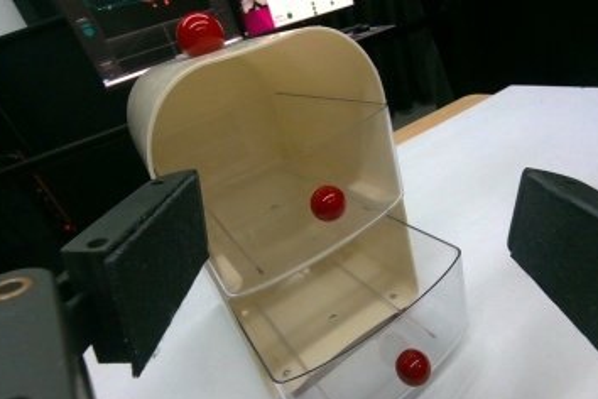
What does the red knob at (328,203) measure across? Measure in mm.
16
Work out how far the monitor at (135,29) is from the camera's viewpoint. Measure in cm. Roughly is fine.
144
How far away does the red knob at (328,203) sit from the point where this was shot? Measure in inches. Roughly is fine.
7
